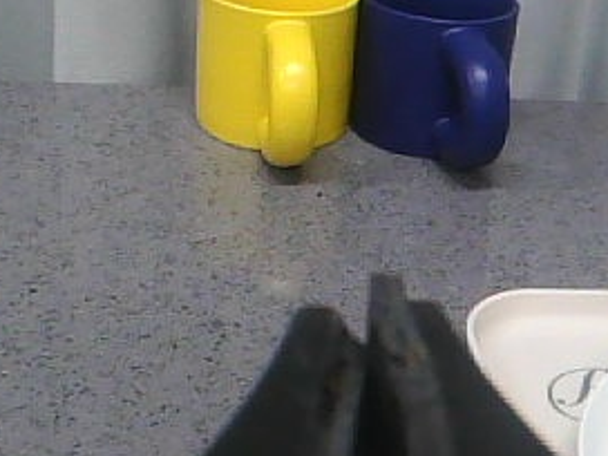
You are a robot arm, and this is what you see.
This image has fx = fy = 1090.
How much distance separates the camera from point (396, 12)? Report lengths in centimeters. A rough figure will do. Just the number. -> 57
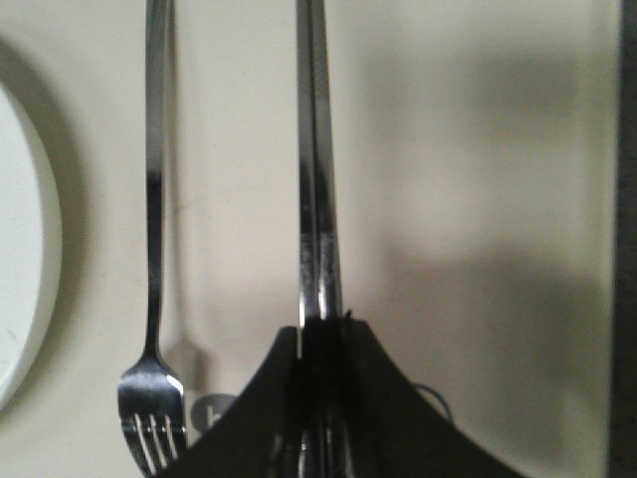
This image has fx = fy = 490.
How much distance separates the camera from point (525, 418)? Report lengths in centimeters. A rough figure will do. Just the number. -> 15
